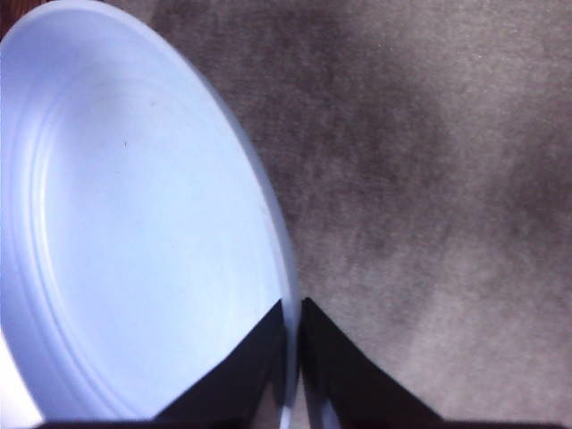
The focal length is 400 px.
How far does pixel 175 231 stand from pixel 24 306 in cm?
11.6

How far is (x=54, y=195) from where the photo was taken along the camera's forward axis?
203 mm

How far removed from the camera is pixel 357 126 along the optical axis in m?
0.17

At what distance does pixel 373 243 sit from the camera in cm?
16.9

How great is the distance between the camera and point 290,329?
104 mm

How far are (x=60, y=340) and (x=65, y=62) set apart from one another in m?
0.14

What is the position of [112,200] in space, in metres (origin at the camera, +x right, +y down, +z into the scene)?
(-0.081, -0.006, 0.180)

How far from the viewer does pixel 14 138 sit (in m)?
0.19

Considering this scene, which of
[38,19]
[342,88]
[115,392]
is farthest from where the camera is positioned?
[115,392]

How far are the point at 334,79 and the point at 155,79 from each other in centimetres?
7.5

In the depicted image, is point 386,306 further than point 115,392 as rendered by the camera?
No

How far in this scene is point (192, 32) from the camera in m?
0.21

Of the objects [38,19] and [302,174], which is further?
[302,174]

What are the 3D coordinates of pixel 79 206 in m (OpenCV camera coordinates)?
(-0.102, -0.004, 0.195)

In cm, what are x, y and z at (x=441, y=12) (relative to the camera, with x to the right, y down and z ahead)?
(5.5, -7.5, 15.2)

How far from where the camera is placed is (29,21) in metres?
0.14

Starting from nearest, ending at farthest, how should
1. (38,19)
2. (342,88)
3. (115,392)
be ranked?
1. (38,19)
2. (342,88)
3. (115,392)

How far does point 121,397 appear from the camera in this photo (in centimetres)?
19.4

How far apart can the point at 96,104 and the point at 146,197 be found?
1.71 inches

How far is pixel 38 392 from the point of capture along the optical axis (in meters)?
0.20

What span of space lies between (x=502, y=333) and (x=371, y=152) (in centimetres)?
8.4

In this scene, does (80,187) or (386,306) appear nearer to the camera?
(386,306)

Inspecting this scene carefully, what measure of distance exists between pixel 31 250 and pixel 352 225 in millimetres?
169
